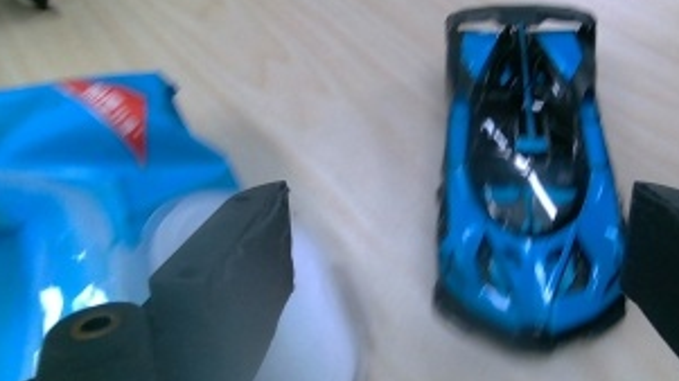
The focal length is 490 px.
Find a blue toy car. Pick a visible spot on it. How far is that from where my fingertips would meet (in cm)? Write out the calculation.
Where the fingertips would meet: pixel (453, 210), depth ≈ 11.2 cm
Blue toy car: pixel (528, 210), depth ≈ 17.1 cm
Forward = object depth − fingertip depth = 17.1 − 11.2 = 5.9 cm
Right of the fingertips ≈ 3.1 cm
Down from the fingertips ≈ 0.4 cm
Straight-line distance = √(forward² + right² + down²) = √(5.9² + 3.1² + 0.4²) = 6.7 cm
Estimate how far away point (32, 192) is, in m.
0.16
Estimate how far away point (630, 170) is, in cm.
20.9
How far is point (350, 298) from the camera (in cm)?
18.2
